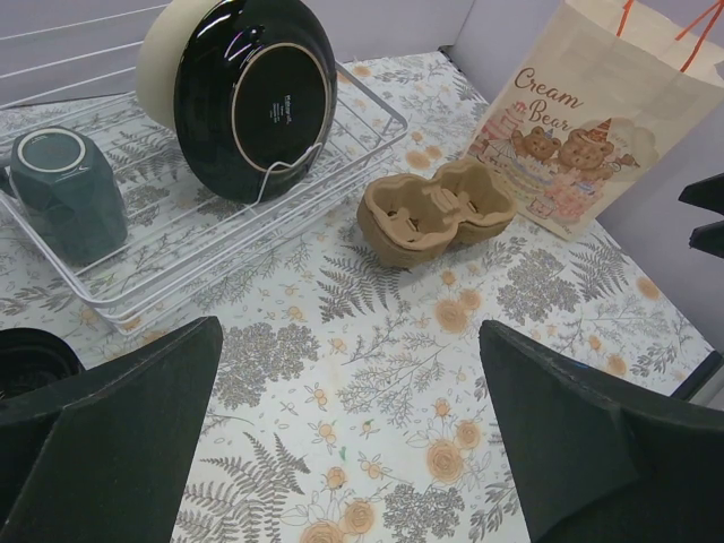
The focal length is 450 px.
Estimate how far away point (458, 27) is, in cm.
86.9
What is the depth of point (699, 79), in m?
0.463
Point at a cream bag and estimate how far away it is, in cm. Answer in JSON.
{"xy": [576, 113], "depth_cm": 53.5}
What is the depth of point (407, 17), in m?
0.777
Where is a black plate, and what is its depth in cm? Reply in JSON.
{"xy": [255, 97], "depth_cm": 43.8}
